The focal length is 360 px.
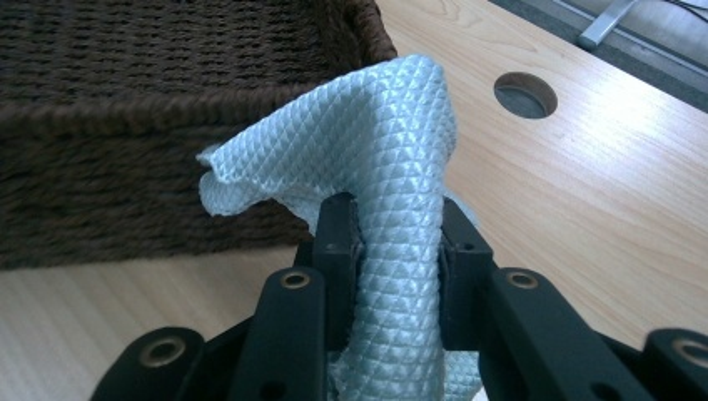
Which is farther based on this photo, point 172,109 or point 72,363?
point 72,363

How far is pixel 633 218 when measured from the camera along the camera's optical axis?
0.769 feet

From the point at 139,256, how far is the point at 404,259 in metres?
0.177

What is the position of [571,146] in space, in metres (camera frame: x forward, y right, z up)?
(0.260, 0.158, 0.039)

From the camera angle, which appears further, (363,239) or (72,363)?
(72,363)

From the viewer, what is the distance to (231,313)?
0.193m

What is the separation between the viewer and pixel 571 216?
0.762 ft

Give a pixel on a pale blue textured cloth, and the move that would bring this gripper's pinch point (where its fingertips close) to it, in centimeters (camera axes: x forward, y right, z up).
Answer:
[393,167], offset (-3.3, 0.0, 1.4)

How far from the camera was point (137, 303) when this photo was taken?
19.3cm

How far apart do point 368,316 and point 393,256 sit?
0.014 meters

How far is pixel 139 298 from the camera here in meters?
0.194

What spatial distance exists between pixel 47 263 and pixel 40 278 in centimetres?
1.0

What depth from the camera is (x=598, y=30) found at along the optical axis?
4.245 ft

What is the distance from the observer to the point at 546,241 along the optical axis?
22.3cm

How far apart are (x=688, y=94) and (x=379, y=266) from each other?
62.58 inches

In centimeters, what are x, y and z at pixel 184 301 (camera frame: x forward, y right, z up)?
(19.5, -9.1, -5.5)

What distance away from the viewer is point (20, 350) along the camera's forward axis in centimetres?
18.0

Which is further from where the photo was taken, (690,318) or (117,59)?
(117,59)
